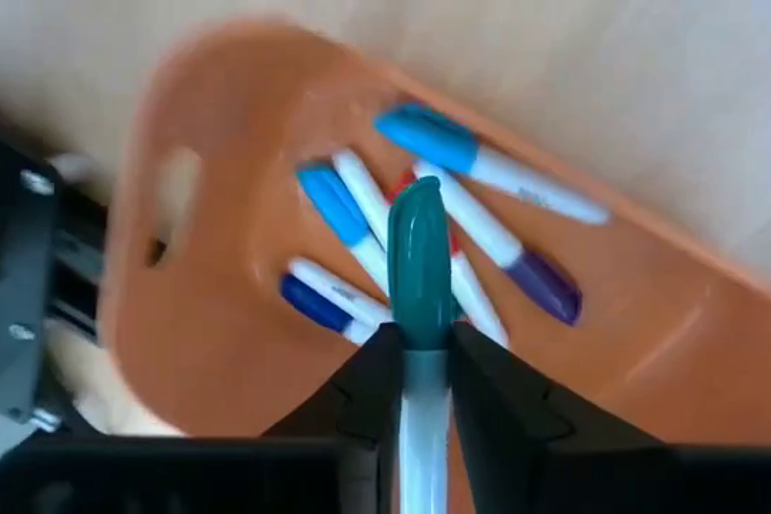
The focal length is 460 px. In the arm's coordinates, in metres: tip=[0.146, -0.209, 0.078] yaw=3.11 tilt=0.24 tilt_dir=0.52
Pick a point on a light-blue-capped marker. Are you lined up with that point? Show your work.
Light-blue-capped marker: at (329, 194)
Spot straight below the gripper: (409, 342)
Gap right in the image ~ -0.043 m
Gap up in the image ~ 0.006 m
Image right, in the arm's axes = (cos(yaw), sin(yaw)) = (cos(3.11), sin(3.11)) = (-1.000, 0.032)
Image up, in the arm's axes = (-sin(yaw), cos(yaw)) = (-0.032, -1.000)
Move = gap right * image right + gap up * image up = -0.043 * (-1.000, 0.032) + 0.006 * (-0.032, -1.000) = (0.043, -0.007) m
New position = tip + move = (0.146, -0.209) + (0.043, -0.007) = (0.189, -0.216) m
Distance to move = sqrt(0.043**2 + (-0.007)**2) = 0.044 m
Lined up (within 0.02 m)? 0.044 >= 0.02, so no
